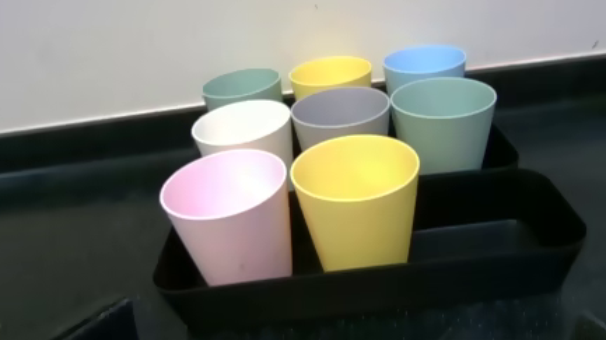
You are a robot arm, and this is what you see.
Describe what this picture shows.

Several pastel-coloured cups stand in rows in black trays on a dark surface against a pale wall.

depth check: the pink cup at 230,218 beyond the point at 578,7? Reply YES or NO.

NO.

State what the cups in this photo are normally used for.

They are normally used for holding drinks.

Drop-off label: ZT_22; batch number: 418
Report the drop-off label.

The drop-off label is ZT_22.

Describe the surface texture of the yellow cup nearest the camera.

Smooth and plain

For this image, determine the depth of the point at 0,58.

47.5 centimeters.

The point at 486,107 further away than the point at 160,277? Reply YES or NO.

YES.

